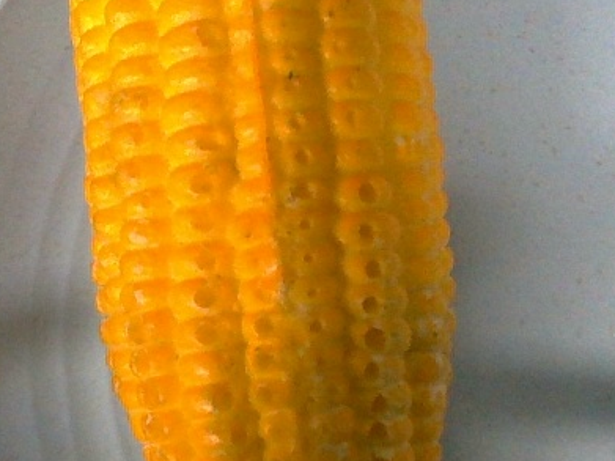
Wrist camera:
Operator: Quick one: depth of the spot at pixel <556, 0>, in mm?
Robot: ~126 mm
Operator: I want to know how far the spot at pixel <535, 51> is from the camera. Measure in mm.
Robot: ~125 mm
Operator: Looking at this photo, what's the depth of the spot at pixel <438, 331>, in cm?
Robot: ~7.4 cm
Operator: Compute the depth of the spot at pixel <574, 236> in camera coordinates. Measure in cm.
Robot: ~12.0 cm
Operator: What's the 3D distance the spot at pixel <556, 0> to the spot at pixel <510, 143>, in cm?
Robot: ~2.8 cm
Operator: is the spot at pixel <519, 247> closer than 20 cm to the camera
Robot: Yes
